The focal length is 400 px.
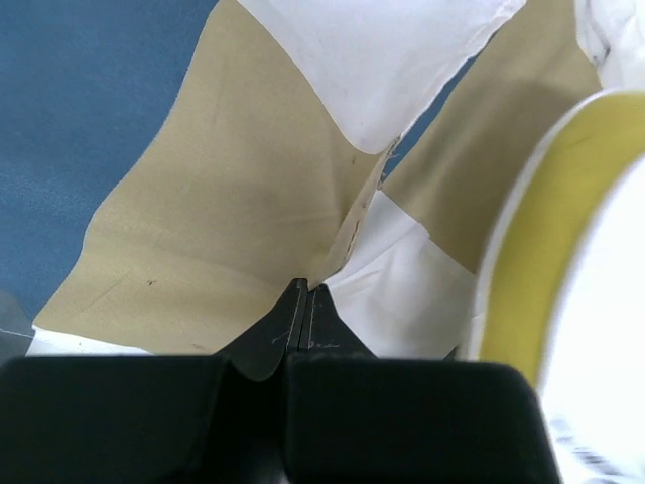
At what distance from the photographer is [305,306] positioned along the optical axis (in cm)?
11.3

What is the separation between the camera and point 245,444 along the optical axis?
0.168 feet

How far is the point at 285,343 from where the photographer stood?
86mm

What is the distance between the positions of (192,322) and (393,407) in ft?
0.65

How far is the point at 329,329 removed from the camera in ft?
0.31

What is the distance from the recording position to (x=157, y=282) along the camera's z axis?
207 millimetres

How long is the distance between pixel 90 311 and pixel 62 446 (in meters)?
0.21

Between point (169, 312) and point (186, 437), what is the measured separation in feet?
0.63

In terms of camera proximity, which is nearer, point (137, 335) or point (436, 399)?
point (436, 399)

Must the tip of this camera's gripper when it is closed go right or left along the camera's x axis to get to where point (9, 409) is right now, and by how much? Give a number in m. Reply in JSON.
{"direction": "left", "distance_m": 0.018}

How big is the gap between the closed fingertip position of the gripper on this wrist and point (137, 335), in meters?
0.11

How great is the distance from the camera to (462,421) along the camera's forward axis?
1.18 inches

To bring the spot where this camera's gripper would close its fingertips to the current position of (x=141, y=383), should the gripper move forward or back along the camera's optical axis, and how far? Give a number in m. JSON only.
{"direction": "back", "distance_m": 0.118}

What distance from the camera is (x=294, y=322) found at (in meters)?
0.10

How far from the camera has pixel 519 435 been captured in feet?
0.10

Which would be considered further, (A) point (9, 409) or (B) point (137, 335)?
(B) point (137, 335)

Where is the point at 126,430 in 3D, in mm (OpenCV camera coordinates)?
(-15, 14, 29)

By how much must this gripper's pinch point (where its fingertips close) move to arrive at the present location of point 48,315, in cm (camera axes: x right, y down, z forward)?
(-13.8, 2.0, 5.6)

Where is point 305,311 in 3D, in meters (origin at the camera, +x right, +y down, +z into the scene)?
(-0.004, 0.018, 0.109)

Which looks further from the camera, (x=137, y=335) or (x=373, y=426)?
(x=137, y=335)

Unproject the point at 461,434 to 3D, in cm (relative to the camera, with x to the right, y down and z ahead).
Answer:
(1.1, 1.4, 2.9)

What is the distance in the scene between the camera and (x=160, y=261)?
207 millimetres

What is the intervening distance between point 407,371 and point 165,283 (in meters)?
0.20

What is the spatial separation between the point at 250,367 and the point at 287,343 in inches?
0.66
